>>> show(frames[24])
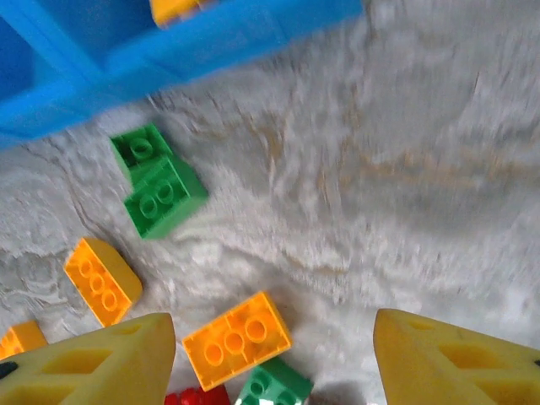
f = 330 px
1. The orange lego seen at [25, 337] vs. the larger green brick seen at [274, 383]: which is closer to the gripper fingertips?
larger green brick
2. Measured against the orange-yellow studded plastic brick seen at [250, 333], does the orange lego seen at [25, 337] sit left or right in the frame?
left
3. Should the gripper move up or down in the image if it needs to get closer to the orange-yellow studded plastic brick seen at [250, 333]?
down
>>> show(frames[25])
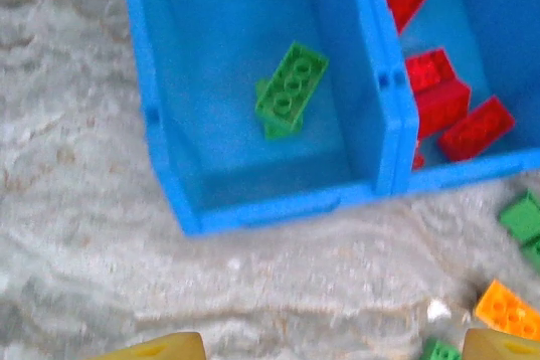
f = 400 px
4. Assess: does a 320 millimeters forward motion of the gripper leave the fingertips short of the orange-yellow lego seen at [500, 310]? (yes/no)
no
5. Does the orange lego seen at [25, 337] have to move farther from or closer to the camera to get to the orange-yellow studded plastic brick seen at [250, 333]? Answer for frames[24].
closer
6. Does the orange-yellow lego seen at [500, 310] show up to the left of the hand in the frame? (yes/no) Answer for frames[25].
no
